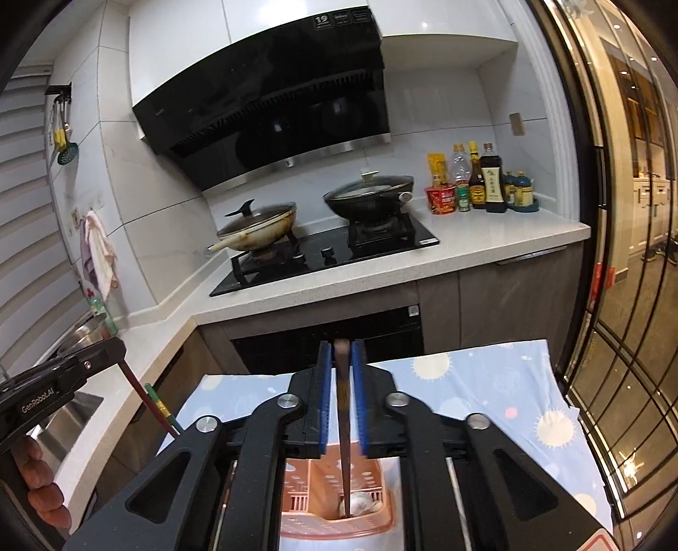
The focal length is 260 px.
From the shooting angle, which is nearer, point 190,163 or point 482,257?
point 482,257

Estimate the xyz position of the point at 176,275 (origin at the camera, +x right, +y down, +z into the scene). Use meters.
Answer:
(-0.632, -0.036, 0.870)

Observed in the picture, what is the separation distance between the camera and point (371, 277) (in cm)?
66.2

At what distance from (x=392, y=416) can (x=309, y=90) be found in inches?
37.71

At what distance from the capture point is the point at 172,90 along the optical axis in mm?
576

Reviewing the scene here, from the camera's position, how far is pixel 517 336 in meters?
0.755

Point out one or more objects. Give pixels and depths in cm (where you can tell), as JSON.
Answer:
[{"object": "brown chopstick", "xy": [344, 424]}, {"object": "blue dotted cloth", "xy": [487, 382], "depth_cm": 34.4}]

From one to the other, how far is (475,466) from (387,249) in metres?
0.750

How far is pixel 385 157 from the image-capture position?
1.058m

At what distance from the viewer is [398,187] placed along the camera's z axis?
74.5 cm

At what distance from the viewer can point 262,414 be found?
0.069 m

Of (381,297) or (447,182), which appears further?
(447,182)

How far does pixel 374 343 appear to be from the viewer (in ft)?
2.522

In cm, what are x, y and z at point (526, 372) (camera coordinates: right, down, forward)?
(29.8, 14.0, 32.9)

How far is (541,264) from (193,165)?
1378 mm

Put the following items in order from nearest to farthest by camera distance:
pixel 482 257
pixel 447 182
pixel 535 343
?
pixel 535 343 → pixel 482 257 → pixel 447 182

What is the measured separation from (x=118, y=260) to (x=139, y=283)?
12.1 centimetres

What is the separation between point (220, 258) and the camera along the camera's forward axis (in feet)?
3.927
